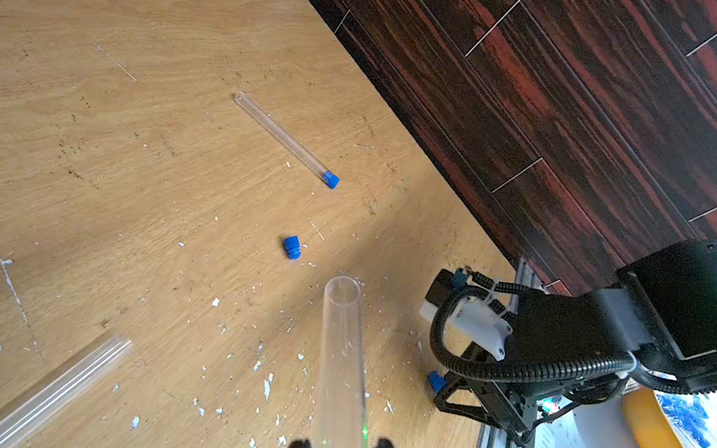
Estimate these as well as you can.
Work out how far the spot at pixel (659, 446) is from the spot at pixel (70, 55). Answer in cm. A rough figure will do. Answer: The distance is about 102 cm.
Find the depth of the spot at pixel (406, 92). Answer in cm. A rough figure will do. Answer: The camera is 78 cm from the spot at pixel (406, 92).
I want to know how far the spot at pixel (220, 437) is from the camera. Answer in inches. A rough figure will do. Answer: Estimated at 10 in.
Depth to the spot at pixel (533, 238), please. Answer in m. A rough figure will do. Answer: The depth is 0.78 m.
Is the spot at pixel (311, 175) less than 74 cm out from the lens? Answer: Yes
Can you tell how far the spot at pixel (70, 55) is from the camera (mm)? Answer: 341 mm, roughly.
